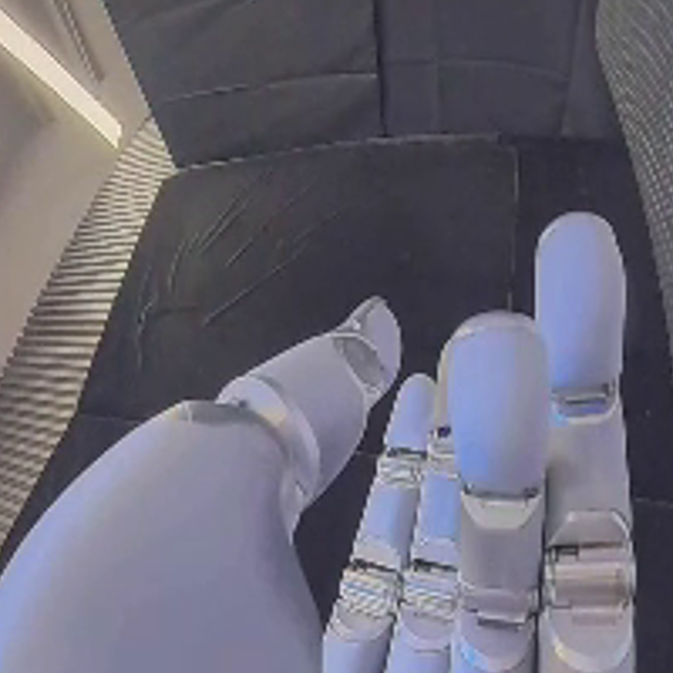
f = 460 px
- Can you see whether the spot at pixel column 11, row 529 or the spot at pixel column 143, row 38 is farther from the camera?
= spot at pixel column 143, row 38
- Distance of the spot at pixel column 143, row 38 relative to the spot at pixel column 274, row 223? I need it in millimeters. No need to be exact. Number only.
= 594
- What's the camera depth reading for the spot at pixel column 540, row 200? I need it in millimeters. No need to be exact. Number only.
= 986
- Camera-to-spot at pixel column 280, row 126 range? I need it in millimeters. No need to be exact. Number only.
= 1288
- i need the depth for the spot at pixel column 412, row 95
I need it in millimeters. No need to be exact. Number only.
= 1139
- How far from the camera would you say the spot at pixel column 217, row 230 is? I need it in millimeters. No need to be exact. Number only.
= 1229
